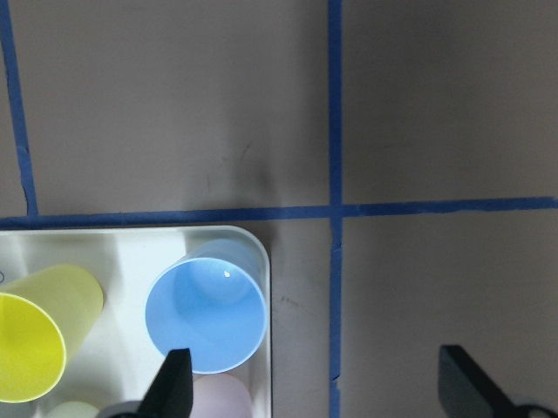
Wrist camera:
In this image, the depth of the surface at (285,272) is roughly 333mm.
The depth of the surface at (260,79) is 300mm.
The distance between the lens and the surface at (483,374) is 122mm.
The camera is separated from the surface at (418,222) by 325mm.
